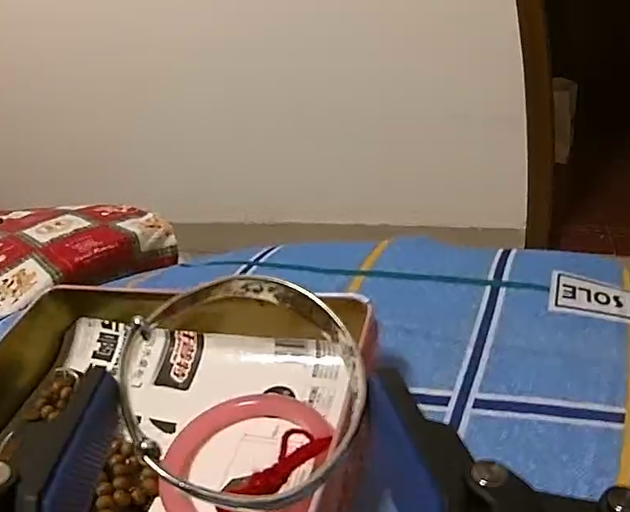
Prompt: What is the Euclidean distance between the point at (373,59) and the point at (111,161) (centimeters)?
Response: I get 96.8 centimeters.

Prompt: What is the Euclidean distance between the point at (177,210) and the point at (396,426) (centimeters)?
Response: I get 160.9 centimeters.

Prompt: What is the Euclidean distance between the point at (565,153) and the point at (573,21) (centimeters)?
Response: I get 103.4 centimeters.

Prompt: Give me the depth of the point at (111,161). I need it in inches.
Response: Looks like 62.4 inches.

